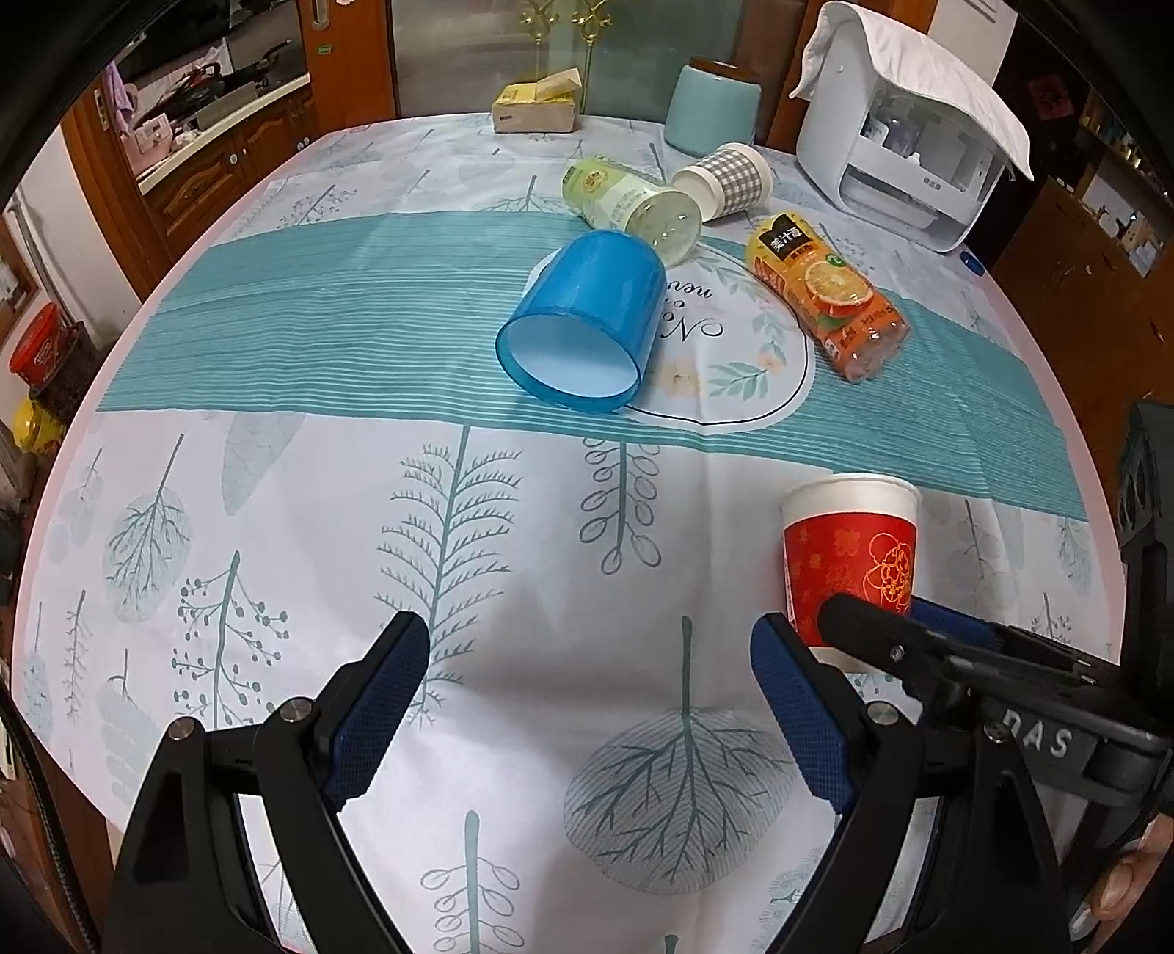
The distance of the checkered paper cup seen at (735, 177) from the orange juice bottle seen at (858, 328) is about 19.1 centimeters.
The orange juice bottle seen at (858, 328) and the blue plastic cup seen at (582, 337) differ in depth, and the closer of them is the blue plastic cup.
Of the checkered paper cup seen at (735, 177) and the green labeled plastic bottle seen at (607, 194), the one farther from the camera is the checkered paper cup.
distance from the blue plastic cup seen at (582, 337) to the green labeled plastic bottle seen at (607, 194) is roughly 15.6 centimeters
